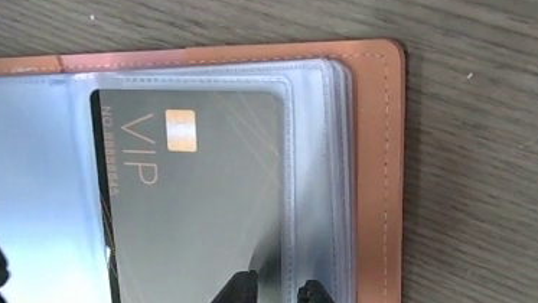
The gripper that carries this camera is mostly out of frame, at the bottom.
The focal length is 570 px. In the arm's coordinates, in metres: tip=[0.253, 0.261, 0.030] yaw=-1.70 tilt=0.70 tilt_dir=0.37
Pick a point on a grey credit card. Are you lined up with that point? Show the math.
Grey credit card: at (188, 157)
Spot straight below the gripper: (276, 287)
Gap right in the image: about -0.024 m
Gap up in the image: about 0.034 m
Image right, in the arm's axes = (cos(yaw), sin(yaw)) = (cos(-1.70), sin(-1.70)) = (-0.129, -0.992)
Image up, in the arm's axes = (-sin(yaw), cos(yaw)) = (0.992, -0.129)
Move = gap right * image right + gap up * image up = -0.024 * (-0.129, -0.992) + 0.034 * (0.992, -0.129) = (0.037, 0.019) m
Target = tip + move = (0.253, 0.261) + (0.037, 0.019) = (0.290, 0.280) m
Length of the move = sqrt(0.037^2 + 0.019^2) = 0.042 m
Lined up (within 0.02 m)? 0.042 >= 0.02, so no
